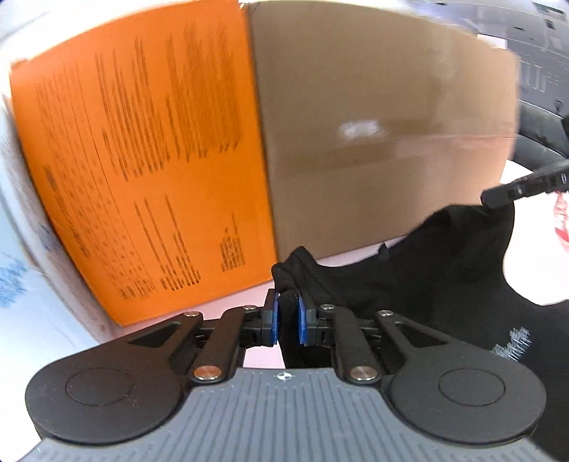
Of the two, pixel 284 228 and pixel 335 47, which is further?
pixel 284 228

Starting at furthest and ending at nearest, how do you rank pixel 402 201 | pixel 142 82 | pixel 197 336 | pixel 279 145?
pixel 402 201 → pixel 279 145 → pixel 142 82 → pixel 197 336

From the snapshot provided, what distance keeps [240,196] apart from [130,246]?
113 millimetres

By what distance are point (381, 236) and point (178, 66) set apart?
30.2 cm

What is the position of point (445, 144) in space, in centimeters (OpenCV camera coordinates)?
(20.1, -11.4, 27.4)

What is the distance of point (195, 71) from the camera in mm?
160

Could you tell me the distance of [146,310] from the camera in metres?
0.258

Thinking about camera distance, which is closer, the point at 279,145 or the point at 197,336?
the point at 197,336

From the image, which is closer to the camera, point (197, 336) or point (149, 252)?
point (197, 336)

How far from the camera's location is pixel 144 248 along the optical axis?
0.223m

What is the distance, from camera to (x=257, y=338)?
9.6 centimetres

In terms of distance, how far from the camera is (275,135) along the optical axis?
21.5 centimetres

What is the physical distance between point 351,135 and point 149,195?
0.191m

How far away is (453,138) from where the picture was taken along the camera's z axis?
0.271 metres

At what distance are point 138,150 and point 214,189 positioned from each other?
7.5cm

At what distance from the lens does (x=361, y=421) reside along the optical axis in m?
0.047

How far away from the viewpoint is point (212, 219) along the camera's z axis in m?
0.237

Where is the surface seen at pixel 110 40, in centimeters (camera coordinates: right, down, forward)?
(-12.6, -14.1, 12.0)

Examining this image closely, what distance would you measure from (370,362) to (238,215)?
0.200 meters

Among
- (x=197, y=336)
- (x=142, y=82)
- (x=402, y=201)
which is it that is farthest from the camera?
(x=402, y=201)

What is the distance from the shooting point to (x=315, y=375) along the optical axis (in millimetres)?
63

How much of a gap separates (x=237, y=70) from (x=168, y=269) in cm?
19.2

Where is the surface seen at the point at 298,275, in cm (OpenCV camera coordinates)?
(0.9, 2.6, 16.8)
